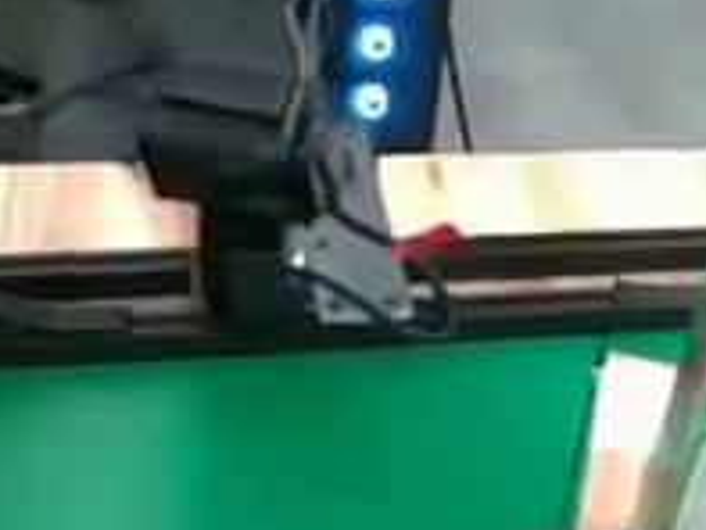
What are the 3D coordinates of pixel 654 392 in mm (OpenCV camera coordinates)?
(110, 46, 413)

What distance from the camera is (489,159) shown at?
79.8 centimetres

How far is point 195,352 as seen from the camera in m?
0.63

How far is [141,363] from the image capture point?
630 mm

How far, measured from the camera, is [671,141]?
2.44m

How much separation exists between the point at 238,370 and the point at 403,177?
211mm

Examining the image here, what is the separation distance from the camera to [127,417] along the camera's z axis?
59.9 centimetres

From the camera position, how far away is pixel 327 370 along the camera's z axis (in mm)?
628

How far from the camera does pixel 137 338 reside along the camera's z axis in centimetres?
62.5

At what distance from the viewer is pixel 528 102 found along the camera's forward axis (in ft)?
8.41

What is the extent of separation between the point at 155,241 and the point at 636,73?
2.15 m

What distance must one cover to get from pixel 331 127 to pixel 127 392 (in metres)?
0.17

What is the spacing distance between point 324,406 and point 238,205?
0.365ft

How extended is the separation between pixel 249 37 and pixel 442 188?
0.25 meters

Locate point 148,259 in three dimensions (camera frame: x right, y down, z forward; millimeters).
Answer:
(-111, -1, 673)

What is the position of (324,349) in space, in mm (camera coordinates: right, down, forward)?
(-14, 47, 641)

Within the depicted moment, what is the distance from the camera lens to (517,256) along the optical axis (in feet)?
2.25

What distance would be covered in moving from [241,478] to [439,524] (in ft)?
0.32
